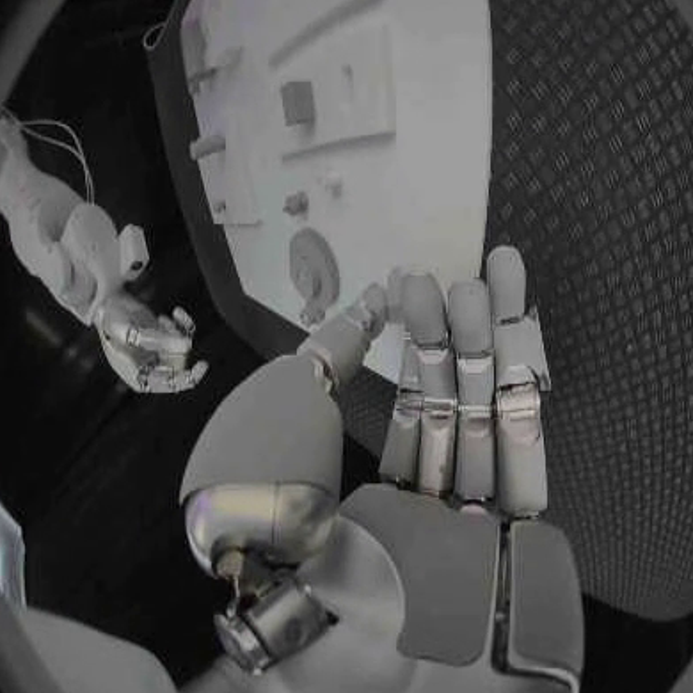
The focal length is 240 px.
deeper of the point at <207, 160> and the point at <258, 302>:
point at <258, 302>
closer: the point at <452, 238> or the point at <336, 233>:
point at <452, 238>
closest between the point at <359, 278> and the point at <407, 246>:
point at <407, 246>
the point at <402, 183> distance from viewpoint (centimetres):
13
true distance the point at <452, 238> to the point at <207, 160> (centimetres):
32
